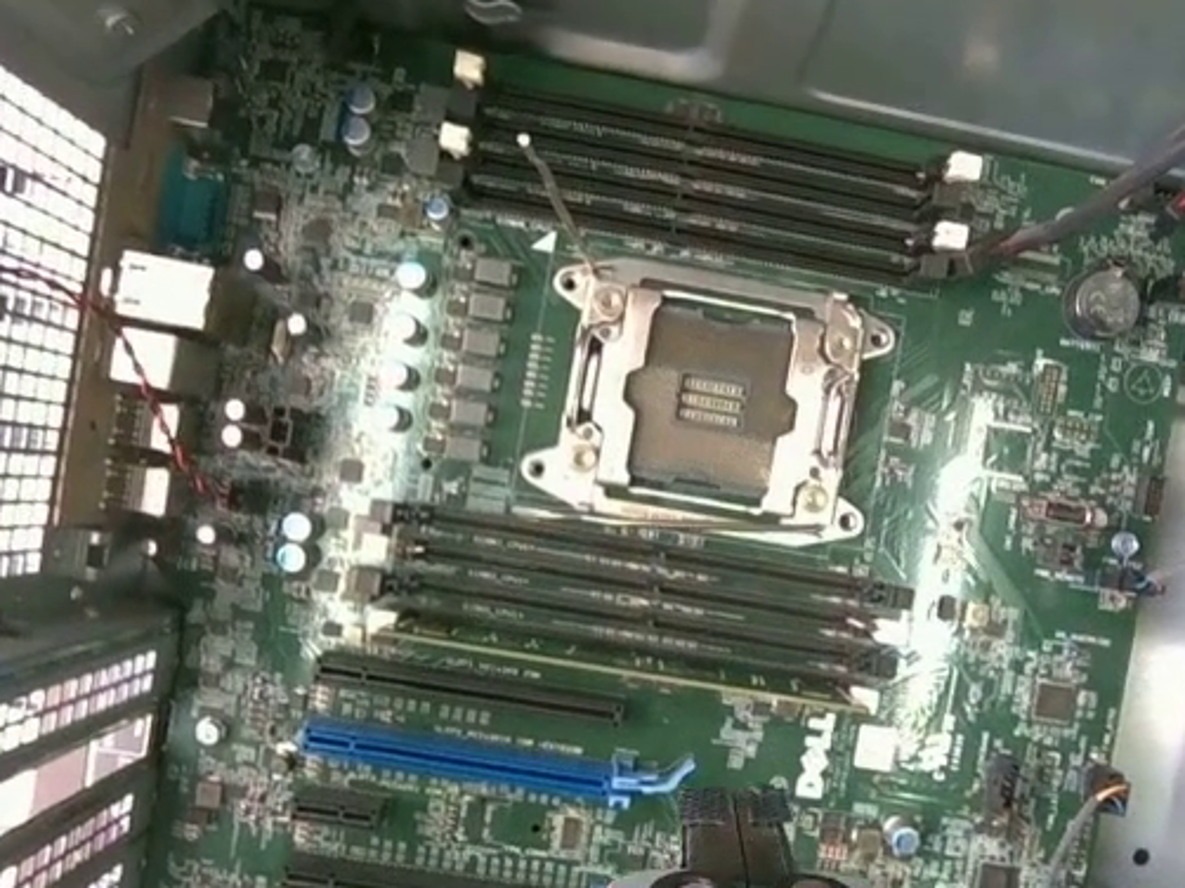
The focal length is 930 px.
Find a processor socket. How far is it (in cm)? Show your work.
Location: (714, 383)
Edge pixels: (569, 380), (849, 427)
Apparent span = √((849 - 569)² + (427 - 380)²) = 284 px
Actual span ≈ 8.4 cm
Depth = focal length · actual span / apparent span = 930 · 8.4 / 284 = 27.5 cm
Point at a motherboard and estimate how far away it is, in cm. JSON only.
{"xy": [640, 459], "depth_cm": 27.6}
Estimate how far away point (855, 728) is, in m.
0.28
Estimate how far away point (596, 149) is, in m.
0.27
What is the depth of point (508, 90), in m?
0.27
